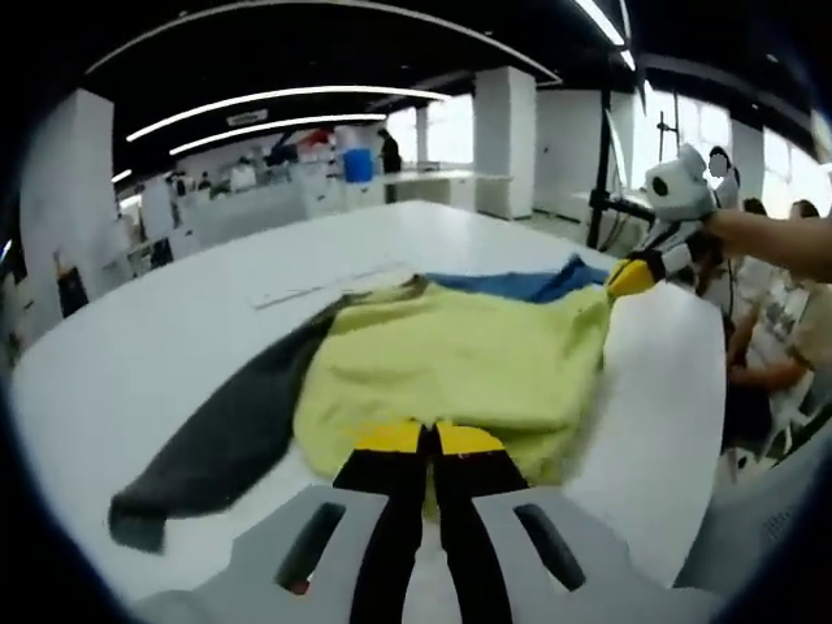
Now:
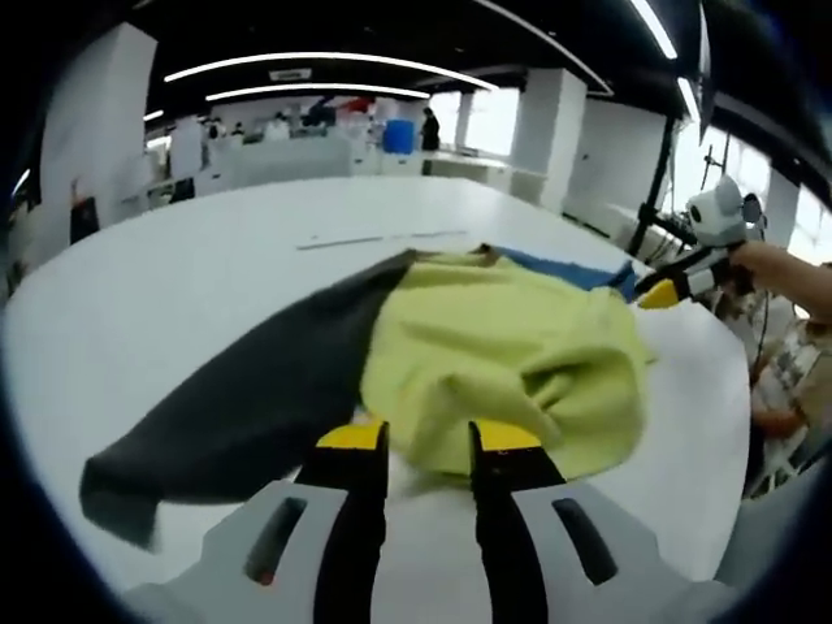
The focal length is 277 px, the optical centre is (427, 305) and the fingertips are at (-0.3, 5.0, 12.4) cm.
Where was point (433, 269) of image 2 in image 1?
[361, 311]
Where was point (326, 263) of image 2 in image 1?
[276, 319]
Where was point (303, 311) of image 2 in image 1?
[250, 371]
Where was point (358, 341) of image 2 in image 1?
[294, 389]
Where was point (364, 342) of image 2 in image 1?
[298, 392]
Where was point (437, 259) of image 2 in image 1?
[367, 299]
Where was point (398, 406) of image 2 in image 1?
[330, 445]
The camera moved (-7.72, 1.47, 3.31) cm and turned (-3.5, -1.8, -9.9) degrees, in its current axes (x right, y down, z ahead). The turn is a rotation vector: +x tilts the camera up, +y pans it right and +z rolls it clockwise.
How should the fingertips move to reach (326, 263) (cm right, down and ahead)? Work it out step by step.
In image 1: (276, 319)
Lens distortion: too large to triangulate
Estimated depth ≈ 32.3 cm
Right of the camera ≈ -12.4 cm
Down from the camera ≈ -5.2 cm
Offset = (right, down, depth) − fingertips = (-12.4, -5.2, 32.3) − (-0.3, 5.0, 12.4) = (-12.1, -10.2, 19.9) cm
If I closed now, would that point be between the fingertips? no
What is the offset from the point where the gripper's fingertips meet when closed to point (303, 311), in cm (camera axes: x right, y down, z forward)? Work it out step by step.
In image 1: (250, 371)
Lens distortion: too large to triangulate
Estimated depth ≈ 22.5 cm
Right of the camera ≈ -10.8 cm
Down from the camera ≈ 0.5 cm
Offset = (right, down, depth) − fingertips = (-10.8, 0.5, 22.5) − (-0.3, 5.0, 12.4) = (-10.5, -4.5, 10.1) cm
If I closed now, would that point be between the fingertips? no
